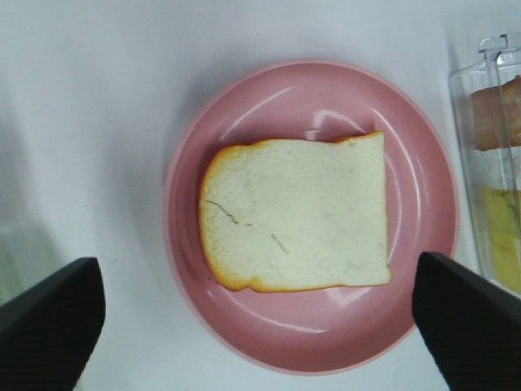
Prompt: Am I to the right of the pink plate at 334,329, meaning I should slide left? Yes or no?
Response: no

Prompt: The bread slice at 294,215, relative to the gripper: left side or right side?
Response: right

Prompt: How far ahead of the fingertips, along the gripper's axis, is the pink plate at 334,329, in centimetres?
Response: approximately 13.1 centimetres

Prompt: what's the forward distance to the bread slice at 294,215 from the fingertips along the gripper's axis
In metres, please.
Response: approximately 0.135 metres

